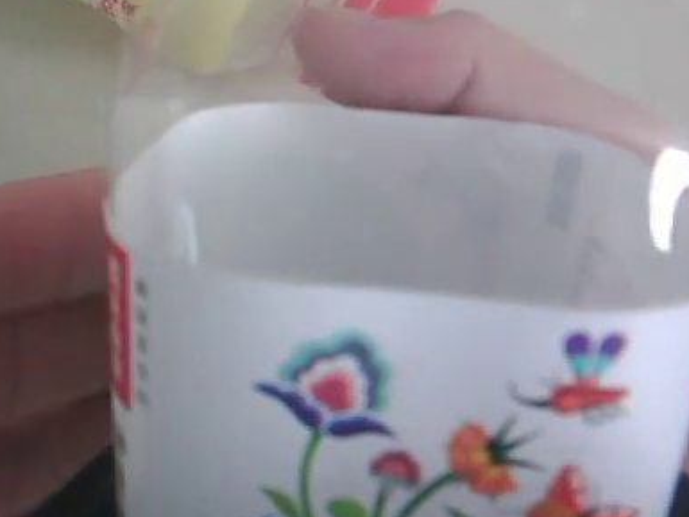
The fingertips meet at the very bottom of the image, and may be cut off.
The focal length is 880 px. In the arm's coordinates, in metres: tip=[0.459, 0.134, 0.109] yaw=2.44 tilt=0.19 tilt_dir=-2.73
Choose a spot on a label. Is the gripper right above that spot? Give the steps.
Label: pixel (417, 455)
Where the gripper would land: (318, 290)
Offset right in the image ≈ -0.002 m
Offset up in the image ≈ 0.027 m (measured parallel to the ground, though from here the point appears below the landing spot)
Image right, in the arm's axes = (cos(yaw), sin(yaw)) = (cos(2.44), sin(2.44)) = (-0.764, 0.645)
Image up, in the arm's axes = (-sin(yaw), cos(yaw)) = (-0.645, -0.764)
Move = offset right · image right + offset up · image up = -0.002 · (-0.764, 0.645) + 0.027 · (-0.645, -0.764) = (-0.016, -0.022) m
Target = tip + move = (0.459, 0.134) + (-0.016, -0.022) = (0.443, 0.112) m
Length of the move = √((-0.016)² + (-0.022)²) = 0.027 m
Lined up (within 0.02 m)? 0.027 ≥ 0.02, so no
